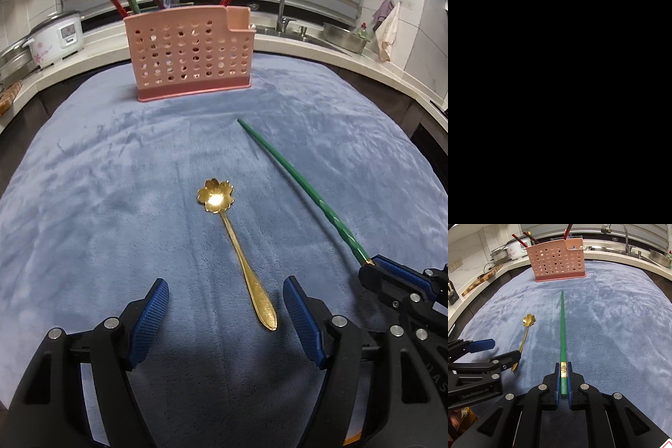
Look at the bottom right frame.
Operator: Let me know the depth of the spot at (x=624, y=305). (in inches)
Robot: 7.7in
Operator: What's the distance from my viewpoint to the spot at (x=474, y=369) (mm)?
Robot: 75mm
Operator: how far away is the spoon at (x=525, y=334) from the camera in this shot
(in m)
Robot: 0.194m
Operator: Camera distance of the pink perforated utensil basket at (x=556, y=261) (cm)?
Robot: 28.1cm
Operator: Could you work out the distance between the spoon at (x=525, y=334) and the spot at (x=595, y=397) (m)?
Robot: 0.167m
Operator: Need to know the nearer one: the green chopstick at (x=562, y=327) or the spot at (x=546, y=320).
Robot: the green chopstick at (x=562, y=327)
